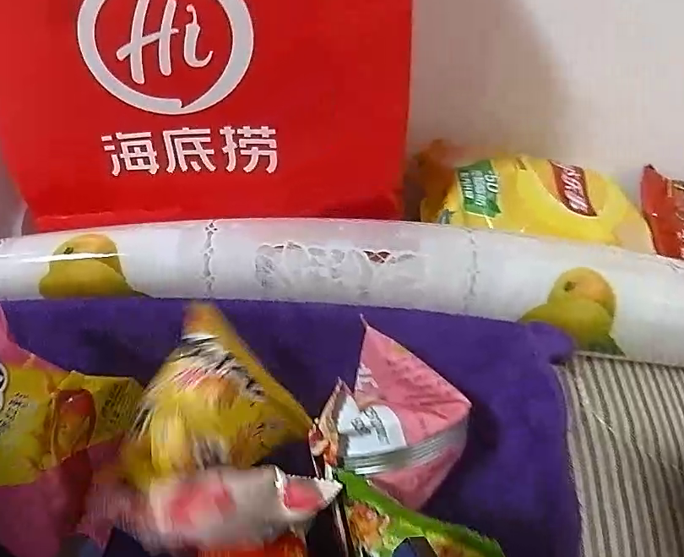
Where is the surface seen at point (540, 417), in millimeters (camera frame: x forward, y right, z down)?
(208, 88, 55)

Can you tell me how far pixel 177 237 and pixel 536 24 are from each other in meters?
0.282

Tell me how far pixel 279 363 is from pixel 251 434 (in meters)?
0.063

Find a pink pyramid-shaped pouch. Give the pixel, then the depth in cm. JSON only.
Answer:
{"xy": [406, 407], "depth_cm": 17.8}

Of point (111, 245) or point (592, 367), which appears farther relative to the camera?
point (592, 367)

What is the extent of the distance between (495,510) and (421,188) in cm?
21.0

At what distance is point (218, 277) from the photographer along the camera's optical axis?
0.786 ft

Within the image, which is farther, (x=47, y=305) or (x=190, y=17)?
(x=47, y=305)

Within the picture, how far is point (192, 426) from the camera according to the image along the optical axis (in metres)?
0.176

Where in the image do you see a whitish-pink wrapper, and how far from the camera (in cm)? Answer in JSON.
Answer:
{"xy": [228, 501], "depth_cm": 15.6}

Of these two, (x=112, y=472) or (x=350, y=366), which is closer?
(x=112, y=472)

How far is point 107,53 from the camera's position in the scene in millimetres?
217

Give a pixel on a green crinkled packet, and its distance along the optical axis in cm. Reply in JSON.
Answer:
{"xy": [375, 542], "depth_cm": 15.1}

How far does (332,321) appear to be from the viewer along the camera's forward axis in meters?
0.245

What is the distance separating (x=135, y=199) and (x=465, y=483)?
8.93 inches

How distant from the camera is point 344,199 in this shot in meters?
0.274

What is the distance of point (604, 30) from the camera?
313 mm

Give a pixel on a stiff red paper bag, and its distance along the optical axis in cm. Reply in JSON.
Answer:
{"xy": [171, 30], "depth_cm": 21.1}

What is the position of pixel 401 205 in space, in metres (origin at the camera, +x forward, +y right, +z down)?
(0.287, 0.033, -0.041)

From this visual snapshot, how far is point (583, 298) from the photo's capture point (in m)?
0.237

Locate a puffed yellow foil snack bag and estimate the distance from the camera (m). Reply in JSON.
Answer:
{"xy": [211, 407], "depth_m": 0.182}

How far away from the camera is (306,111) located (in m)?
0.241
